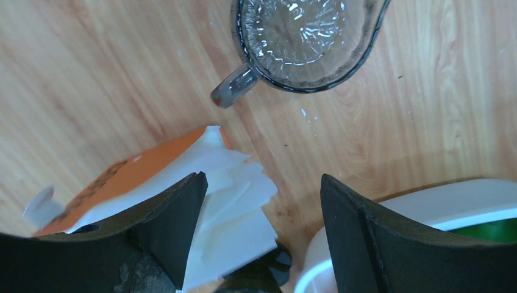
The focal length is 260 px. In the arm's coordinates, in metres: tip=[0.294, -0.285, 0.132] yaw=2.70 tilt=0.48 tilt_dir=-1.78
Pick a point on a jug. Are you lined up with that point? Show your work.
Jug: pixel (304, 39)
Going straight down, the gripper lands at: (276, 116)
Error right in the picture ≈ 0.023 m
Error up in the picture ≈ 0.069 m
Picture right, in the arm's axes = (cos(yaw), sin(yaw)) = (cos(2.70), sin(2.70)) = (-0.904, 0.427)
Picture up, in the arm's axes = (-sin(yaw), cos(yaw)) = (-0.427, -0.904)
Move = error right * picture right + error up * picture up = 0.023 * (-0.904, 0.427) + 0.069 * (-0.427, -0.904) = (-0.050, -0.053) m
Target = tip + move = (0.294, -0.285) + (-0.050, -0.053) = (0.244, -0.338) m
Distance to move = sqrt((-0.050)^2 + (-0.053)^2) = 0.073 m
Lined up (within 0.02 m)? 0.073 >= 0.02, so no
